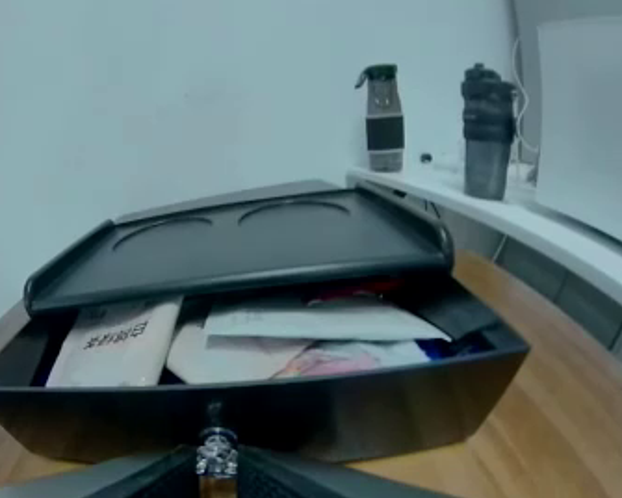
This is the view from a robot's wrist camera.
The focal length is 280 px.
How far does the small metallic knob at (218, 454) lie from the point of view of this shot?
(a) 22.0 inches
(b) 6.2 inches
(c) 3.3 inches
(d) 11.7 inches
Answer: c
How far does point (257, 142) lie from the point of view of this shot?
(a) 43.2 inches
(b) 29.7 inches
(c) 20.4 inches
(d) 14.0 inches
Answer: b
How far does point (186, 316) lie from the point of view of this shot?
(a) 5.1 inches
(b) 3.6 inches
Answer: a
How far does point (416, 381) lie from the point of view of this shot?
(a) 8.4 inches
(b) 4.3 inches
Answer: b
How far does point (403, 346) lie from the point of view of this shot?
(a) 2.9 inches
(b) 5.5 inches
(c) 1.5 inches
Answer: b
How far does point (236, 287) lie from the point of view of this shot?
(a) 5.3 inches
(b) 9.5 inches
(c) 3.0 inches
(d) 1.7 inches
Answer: a
